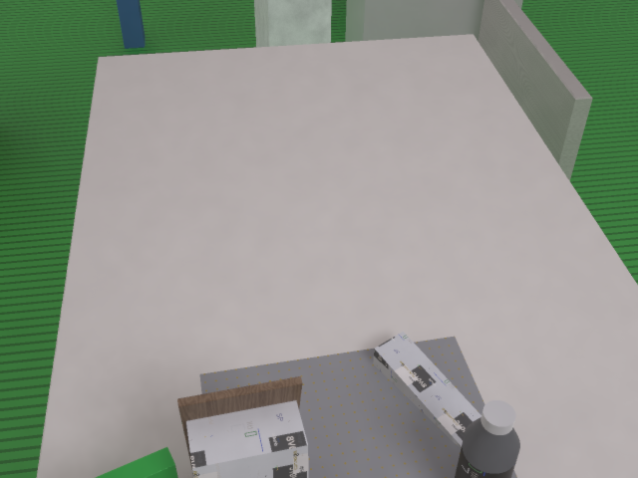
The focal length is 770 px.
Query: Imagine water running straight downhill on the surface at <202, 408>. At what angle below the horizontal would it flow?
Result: Approximately 75°.
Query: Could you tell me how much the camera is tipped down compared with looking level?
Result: Approximately 41°.
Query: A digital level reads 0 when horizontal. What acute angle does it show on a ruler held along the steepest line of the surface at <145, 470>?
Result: Approximately 1°.
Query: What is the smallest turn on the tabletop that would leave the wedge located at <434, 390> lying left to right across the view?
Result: Approximately 53°.
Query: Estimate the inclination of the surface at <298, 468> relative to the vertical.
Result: Approximately 0°.
